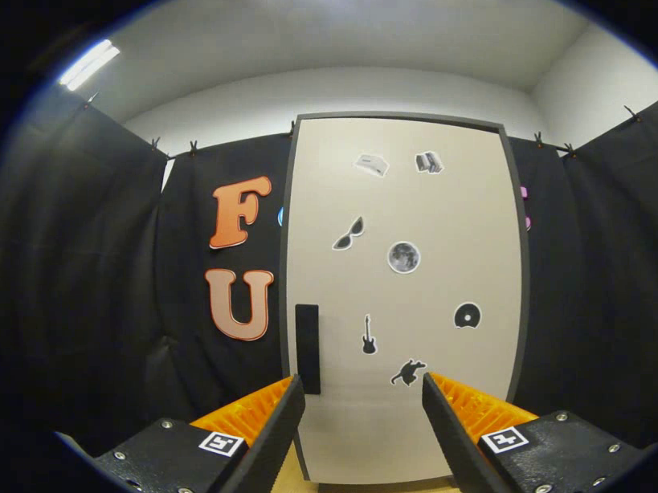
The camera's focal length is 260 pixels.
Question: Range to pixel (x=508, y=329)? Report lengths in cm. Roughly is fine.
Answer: 32 centimeters

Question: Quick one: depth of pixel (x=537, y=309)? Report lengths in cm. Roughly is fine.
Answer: 80 centimeters

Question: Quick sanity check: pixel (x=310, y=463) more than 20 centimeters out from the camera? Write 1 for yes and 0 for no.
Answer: 1

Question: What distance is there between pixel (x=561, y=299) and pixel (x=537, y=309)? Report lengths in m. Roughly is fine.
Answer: 0.15 meters

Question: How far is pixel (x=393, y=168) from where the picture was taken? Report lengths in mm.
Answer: 400 millimeters

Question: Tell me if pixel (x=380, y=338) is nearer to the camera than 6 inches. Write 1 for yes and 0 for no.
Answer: 0

